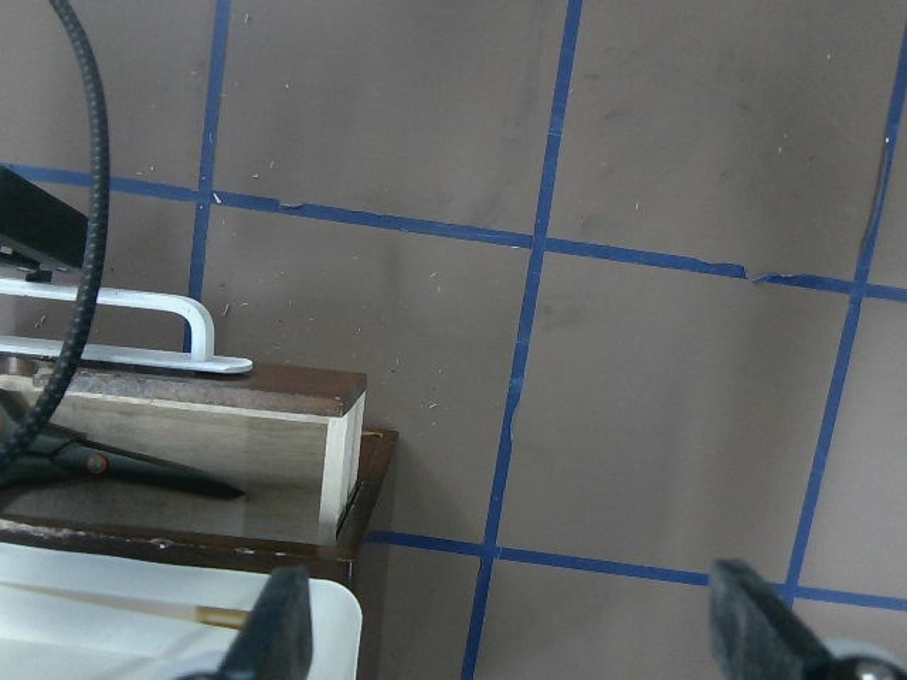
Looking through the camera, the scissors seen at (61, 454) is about 14 in away.
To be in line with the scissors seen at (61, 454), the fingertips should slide 9 in left.
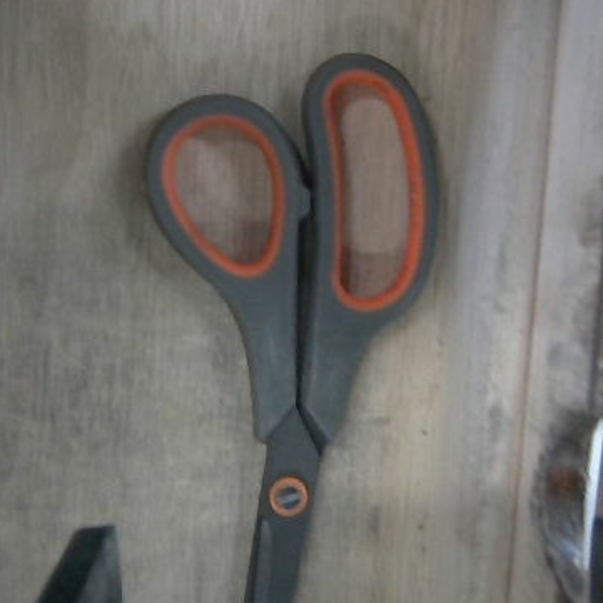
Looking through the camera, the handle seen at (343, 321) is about 8 in away.
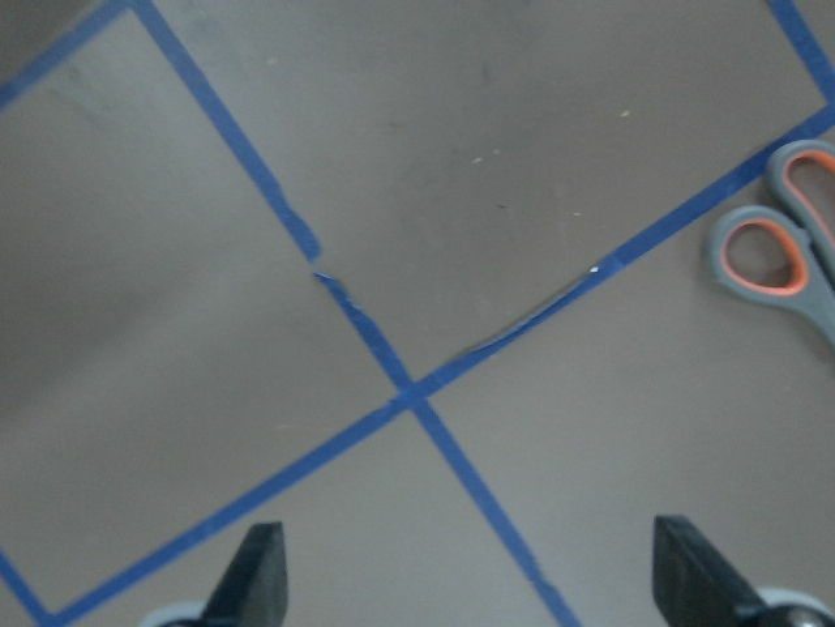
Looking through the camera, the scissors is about 11 in away.
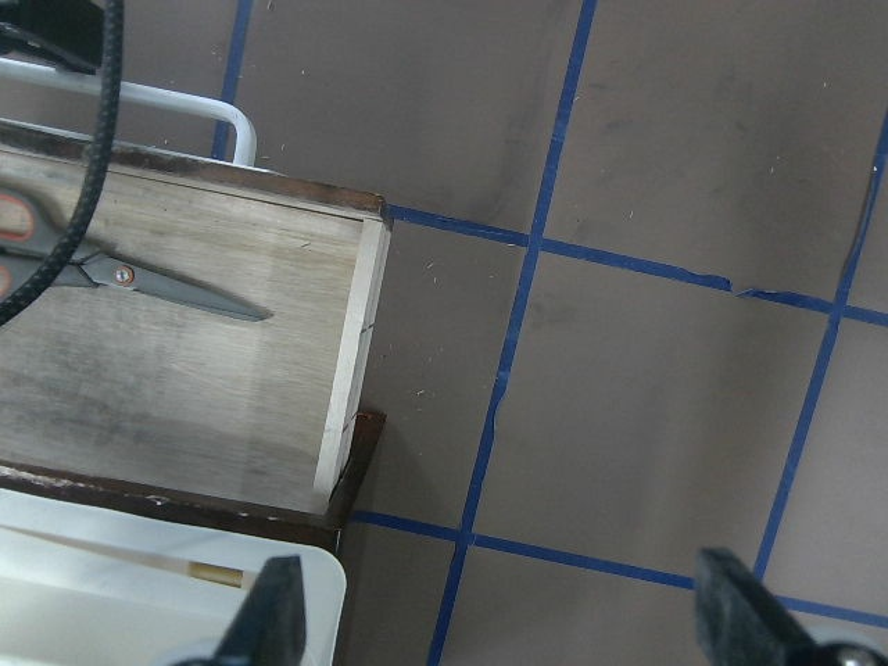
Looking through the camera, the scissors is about 14 in away.
